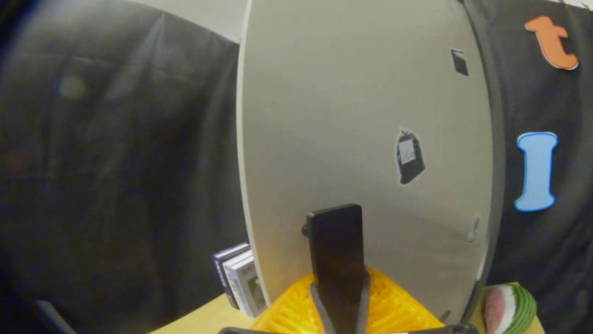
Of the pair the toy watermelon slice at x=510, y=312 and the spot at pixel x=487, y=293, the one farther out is the spot at pixel x=487, y=293.
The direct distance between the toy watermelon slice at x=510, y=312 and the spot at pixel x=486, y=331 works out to 10 centimetres.
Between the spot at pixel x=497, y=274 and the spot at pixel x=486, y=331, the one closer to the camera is the spot at pixel x=486, y=331.
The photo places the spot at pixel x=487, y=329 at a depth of 37 centimetres.
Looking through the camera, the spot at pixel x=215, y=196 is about 101 centimetres away.
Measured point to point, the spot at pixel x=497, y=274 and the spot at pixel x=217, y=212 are 121 centimetres apart.
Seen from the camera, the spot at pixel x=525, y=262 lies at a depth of 54 centimetres.
